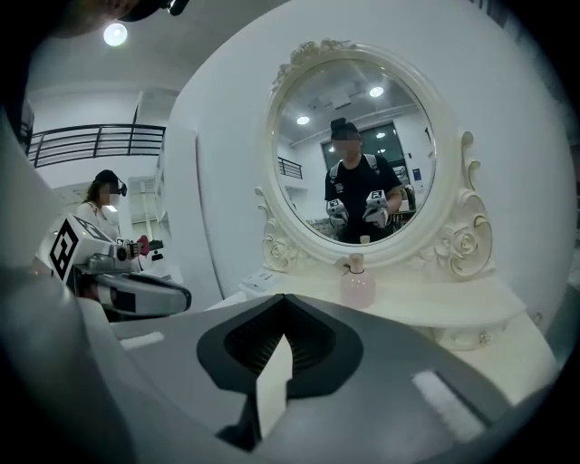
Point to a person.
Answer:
(99, 214)

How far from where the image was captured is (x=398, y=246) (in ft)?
0.837

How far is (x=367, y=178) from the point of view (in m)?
0.307

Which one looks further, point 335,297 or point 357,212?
point 357,212

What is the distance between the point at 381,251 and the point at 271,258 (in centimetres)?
35.1

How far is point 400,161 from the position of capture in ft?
0.826

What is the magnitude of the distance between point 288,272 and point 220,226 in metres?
0.549

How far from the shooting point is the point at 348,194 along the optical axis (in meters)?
0.341

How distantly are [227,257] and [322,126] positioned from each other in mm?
826

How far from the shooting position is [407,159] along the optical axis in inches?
9.46

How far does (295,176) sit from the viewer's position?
414mm

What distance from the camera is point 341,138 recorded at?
0.319 m

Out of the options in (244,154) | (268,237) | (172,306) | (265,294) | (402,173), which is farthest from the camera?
(244,154)

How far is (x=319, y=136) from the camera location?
0.349 meters

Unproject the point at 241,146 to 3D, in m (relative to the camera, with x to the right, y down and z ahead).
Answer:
(-0.217, -0.374, 0.545)

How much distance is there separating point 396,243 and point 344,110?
369 mm

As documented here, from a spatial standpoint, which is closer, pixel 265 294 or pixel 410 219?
pixel 410 219

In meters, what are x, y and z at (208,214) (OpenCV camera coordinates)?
(-0.557, -0.104, 0.864)
